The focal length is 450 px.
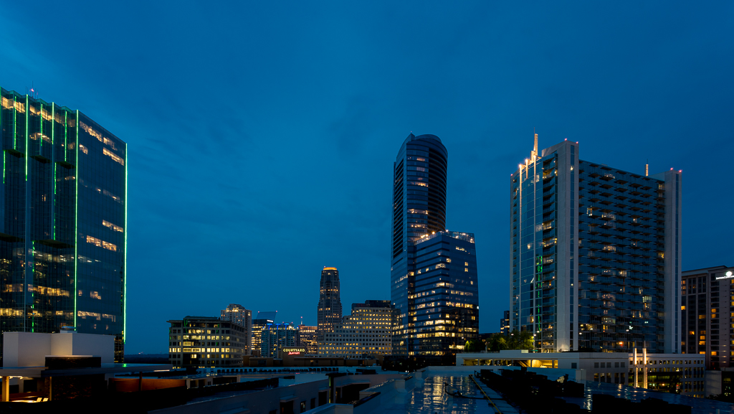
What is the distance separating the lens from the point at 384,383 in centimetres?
3388

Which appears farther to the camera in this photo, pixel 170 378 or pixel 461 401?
pixel 170 378

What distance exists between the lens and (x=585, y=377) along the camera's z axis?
181 feet

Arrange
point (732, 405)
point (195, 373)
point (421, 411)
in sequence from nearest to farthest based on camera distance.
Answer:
point (421, 411) < point (732, 405) < point (195, 373)

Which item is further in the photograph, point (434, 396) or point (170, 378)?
point (170, 378)

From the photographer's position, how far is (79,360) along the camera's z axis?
47.0m

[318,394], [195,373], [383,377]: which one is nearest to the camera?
[318,394]

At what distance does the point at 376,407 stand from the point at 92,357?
38994mm

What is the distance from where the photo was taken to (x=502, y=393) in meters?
34.0

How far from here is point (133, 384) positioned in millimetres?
50812

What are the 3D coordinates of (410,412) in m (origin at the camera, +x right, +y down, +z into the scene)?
(2.32, 10.98, 24.34)

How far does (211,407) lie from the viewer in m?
24.0

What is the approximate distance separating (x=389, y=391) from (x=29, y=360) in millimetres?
42930

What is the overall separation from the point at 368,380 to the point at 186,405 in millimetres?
53157

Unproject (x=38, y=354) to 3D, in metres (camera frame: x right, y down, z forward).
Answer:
(-36.96, 16.53, 51.12)

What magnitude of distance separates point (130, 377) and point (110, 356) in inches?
592

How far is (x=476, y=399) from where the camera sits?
100ft

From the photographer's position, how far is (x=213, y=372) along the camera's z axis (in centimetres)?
6944

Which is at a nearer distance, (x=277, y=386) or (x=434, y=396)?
(x=434, y=396)

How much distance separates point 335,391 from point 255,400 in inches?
1220

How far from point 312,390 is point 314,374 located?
90.9ft

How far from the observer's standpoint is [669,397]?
3312cm

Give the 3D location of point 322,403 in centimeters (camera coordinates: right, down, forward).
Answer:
(-487, 2133, 4938)
